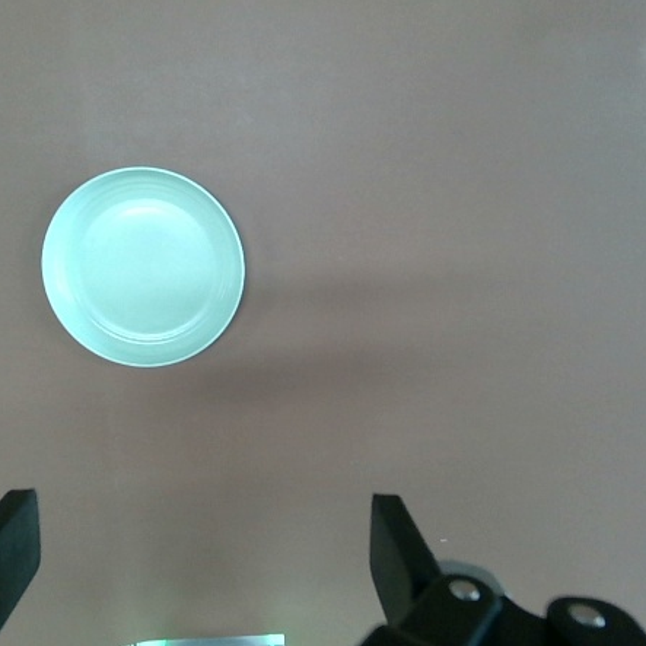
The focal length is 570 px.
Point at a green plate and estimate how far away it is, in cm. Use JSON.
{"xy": [143, 266], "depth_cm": 57.3}
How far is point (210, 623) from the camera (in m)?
0.665
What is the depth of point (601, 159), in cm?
55.6
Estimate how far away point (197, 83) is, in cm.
54.2
